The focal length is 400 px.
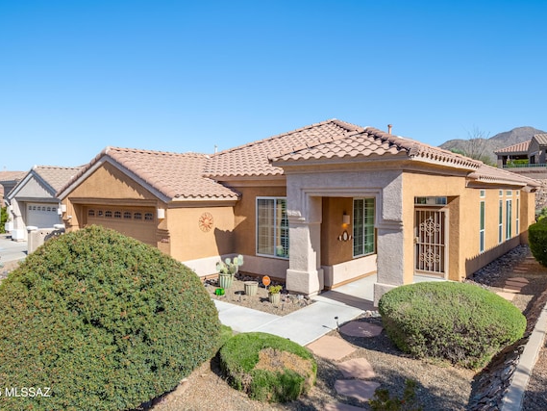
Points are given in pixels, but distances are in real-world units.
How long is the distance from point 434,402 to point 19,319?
218 inches

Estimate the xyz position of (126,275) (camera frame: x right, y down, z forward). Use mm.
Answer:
(-1821, 869, 4909)

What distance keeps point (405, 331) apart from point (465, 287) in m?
1.43

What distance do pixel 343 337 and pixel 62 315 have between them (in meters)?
5.64

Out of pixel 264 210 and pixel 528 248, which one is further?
pixel 528 248

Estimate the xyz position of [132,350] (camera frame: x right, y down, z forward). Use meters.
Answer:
(-1.67, 1.72, 4.70)

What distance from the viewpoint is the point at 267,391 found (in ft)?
18.5

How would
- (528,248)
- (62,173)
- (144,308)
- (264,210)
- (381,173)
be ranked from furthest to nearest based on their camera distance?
(62,173), (528,248), (264,210), (381,173), (144,308)

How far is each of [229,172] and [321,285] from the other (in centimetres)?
539

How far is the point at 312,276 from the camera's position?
11342mm

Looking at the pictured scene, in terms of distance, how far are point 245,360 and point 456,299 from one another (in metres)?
3.81

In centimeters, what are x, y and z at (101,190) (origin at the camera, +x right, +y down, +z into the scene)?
(-657, -59, 1515)

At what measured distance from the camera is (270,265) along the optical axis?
1333 cm

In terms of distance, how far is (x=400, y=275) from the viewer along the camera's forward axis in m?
9.54

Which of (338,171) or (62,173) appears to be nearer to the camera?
(338,171)

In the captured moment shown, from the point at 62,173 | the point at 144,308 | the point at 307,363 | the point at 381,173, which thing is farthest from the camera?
the point at 62,173

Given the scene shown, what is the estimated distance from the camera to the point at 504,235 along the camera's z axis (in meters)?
17.6

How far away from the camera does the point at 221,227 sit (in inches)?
557

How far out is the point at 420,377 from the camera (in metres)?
6.39

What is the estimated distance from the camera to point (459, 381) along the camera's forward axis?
6.32 m

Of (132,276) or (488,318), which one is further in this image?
(488,318)

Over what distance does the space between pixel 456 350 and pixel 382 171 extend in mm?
4426

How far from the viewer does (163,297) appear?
5.03 meters
